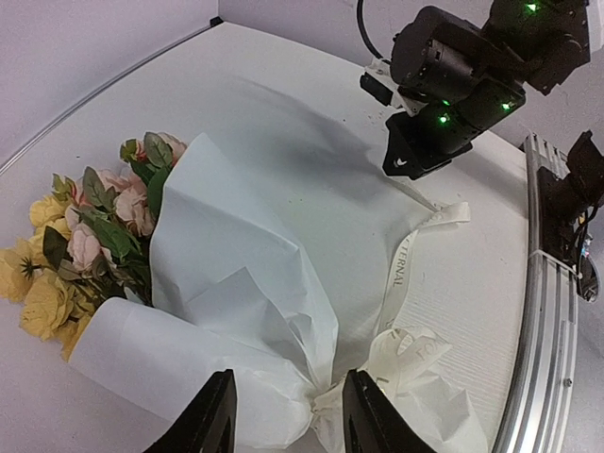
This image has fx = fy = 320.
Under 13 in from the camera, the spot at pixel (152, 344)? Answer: yes
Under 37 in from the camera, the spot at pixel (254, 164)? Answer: yes
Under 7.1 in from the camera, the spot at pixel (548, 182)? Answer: no
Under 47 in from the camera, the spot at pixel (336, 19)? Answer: yes
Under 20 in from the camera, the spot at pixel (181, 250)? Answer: yes
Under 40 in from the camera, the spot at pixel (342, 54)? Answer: yes
